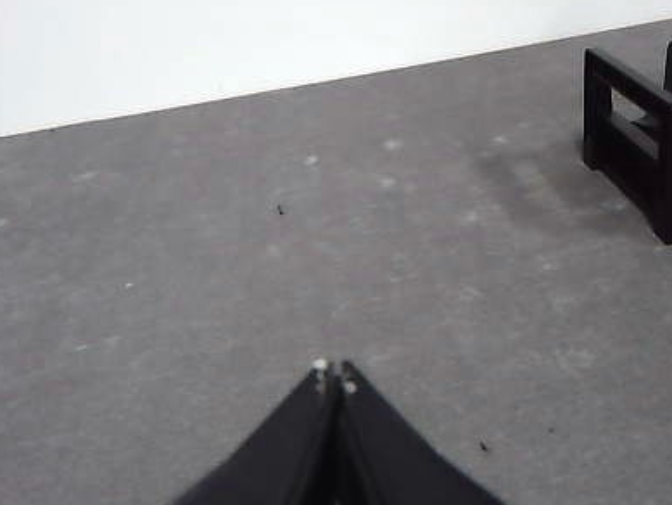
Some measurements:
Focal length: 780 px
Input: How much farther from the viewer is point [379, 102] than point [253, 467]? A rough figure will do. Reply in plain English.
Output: Close to 614 mm.
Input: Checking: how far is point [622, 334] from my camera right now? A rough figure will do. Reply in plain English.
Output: Around 372 mm.
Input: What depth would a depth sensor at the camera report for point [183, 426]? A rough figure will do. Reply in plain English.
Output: Roughly 359 mm from the viewpoint.
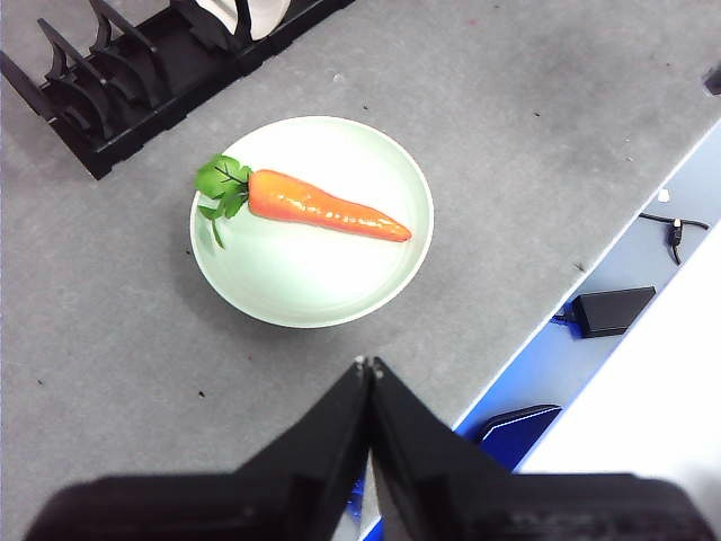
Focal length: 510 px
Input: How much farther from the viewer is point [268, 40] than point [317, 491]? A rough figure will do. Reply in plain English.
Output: Close to 450 mm.
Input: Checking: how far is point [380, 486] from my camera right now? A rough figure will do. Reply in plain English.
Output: Around 107 mm.
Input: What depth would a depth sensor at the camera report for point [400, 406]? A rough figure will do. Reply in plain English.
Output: Roughly 102 mm from the viewpoint.
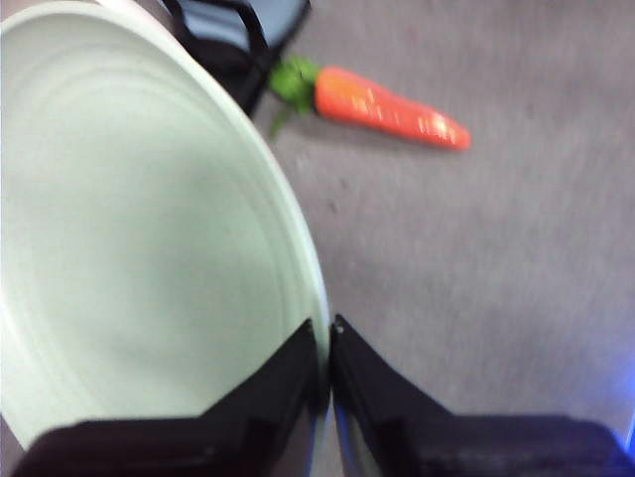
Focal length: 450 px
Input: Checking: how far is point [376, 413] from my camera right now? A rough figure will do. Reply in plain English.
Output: Around 79 mm.
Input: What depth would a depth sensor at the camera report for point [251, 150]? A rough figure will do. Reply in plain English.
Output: Roughly 124 mm from the viewpoint.
